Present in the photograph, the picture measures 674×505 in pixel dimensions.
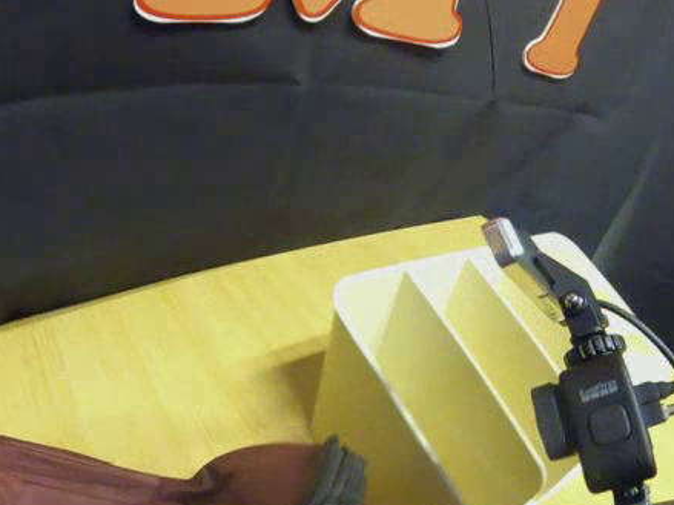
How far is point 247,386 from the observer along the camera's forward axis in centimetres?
49.6

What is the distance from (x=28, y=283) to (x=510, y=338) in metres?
0.518

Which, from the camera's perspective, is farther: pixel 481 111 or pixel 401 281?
pixel 481 111

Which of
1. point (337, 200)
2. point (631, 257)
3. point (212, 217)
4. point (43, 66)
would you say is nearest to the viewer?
point (43, 66)

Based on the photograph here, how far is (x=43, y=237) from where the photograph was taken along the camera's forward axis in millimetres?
445

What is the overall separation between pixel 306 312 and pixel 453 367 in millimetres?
263

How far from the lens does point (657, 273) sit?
1173mm

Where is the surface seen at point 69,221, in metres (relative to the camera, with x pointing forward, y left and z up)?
(0.452, 0.271, 0.048)

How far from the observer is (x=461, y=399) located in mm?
385

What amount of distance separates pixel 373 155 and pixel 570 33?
0.416 m

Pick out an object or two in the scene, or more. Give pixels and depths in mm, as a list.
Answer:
- wooden table (137, 359): 499 mm
- bookshelf (444, 390): 402 mm

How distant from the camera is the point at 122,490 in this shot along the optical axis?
292mm

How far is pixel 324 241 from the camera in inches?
28.72

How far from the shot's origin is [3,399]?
0.412 metres

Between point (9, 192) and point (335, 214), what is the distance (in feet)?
1.411

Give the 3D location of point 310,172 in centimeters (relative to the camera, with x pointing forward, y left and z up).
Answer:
(60.0, 3.0, 11.3)

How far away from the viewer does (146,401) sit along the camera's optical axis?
0.452m

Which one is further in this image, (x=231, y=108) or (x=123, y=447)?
(x=231, y=108)
